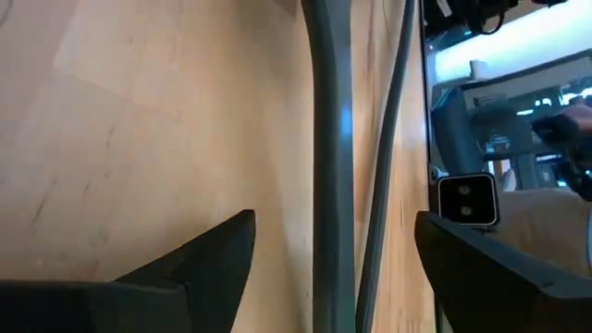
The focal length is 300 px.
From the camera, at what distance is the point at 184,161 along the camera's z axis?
0.11 meters

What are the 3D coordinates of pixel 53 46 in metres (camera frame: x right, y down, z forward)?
(-0.072, -0.036, 0.087)

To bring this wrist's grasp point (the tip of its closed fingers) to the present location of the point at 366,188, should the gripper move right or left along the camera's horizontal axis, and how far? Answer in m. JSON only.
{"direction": "right", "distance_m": 0.036}

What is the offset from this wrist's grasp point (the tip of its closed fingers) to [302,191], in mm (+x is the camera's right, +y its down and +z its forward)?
(-8, -7, 46)

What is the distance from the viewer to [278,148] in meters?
0.15

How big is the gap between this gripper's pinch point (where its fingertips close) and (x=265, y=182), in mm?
40

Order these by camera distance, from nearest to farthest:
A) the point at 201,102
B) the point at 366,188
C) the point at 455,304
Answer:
the point at 455,304, the point at 201,102, the point at 366,188

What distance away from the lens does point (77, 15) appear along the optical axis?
3.63 inches

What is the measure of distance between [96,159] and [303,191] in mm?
93

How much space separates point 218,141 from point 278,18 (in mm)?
84

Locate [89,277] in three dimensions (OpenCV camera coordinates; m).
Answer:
(-0.060, 0.031, 0.084)

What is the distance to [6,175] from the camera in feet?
0.25

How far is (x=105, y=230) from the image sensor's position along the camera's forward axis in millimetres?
89

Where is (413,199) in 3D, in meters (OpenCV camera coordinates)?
(0.098, 0.025, 0.255)

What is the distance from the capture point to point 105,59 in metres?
0.10

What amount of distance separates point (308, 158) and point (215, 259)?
10.1cm

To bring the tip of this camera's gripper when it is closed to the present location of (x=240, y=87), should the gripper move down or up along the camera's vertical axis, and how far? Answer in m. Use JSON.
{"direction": "up", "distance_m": 0.056}

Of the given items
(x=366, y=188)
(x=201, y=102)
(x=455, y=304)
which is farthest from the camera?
(x=366, y=188)

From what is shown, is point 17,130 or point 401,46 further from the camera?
point 401,46

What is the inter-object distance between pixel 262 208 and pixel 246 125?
0.04m

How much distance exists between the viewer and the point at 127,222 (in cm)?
9.4

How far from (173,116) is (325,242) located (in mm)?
75

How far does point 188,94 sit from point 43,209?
60 millimetres

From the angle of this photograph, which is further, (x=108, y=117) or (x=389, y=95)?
(x=389, y=95)

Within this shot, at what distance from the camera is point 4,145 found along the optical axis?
7.6 centimetres

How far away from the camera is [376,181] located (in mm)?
205

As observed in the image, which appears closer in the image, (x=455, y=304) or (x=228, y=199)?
(x=455, y=304)
